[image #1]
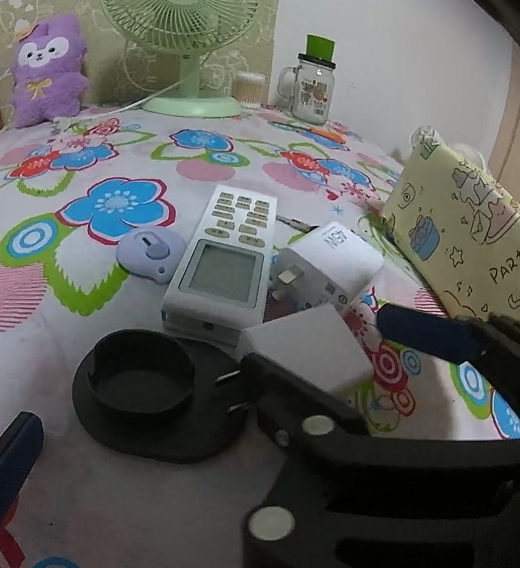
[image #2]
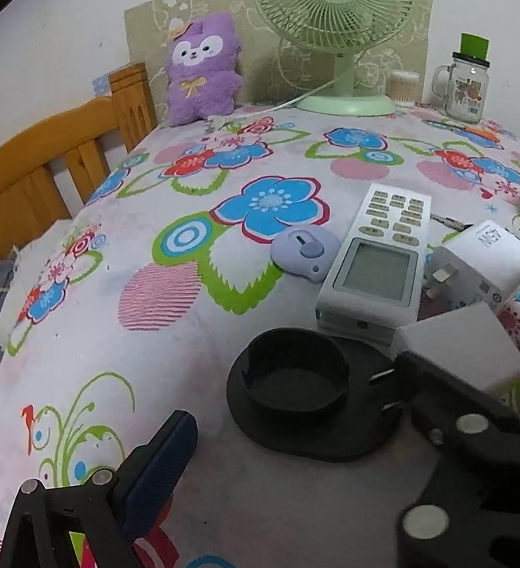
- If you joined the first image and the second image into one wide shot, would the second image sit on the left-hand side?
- Yes.
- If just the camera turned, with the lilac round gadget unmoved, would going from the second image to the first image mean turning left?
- No.
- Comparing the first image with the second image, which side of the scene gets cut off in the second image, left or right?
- Right.
